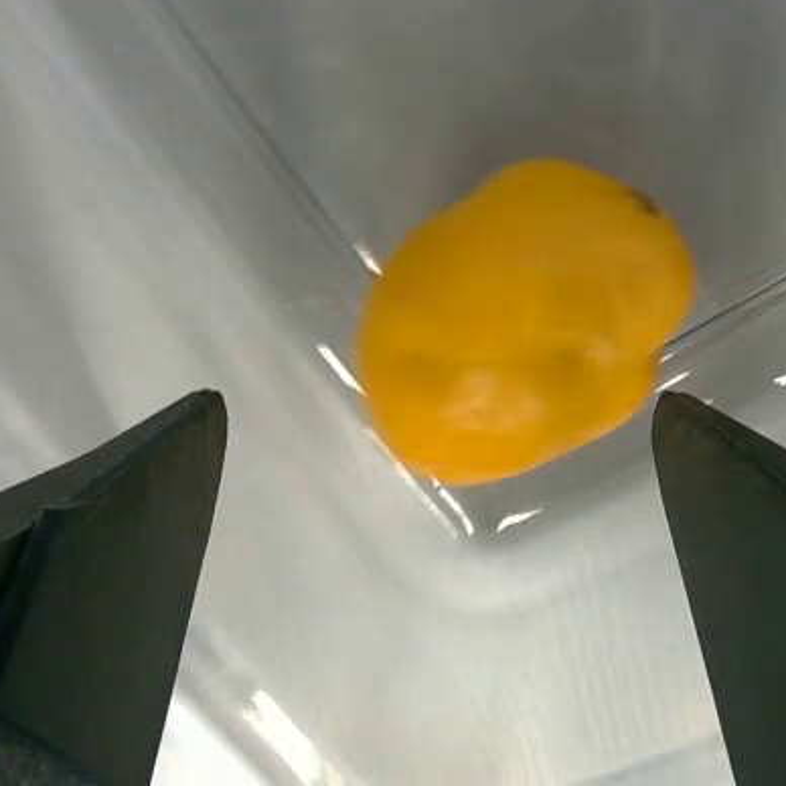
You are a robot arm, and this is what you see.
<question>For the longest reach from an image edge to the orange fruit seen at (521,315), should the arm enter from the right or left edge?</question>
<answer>left</answer>
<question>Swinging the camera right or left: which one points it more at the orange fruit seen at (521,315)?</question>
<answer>right</answer>
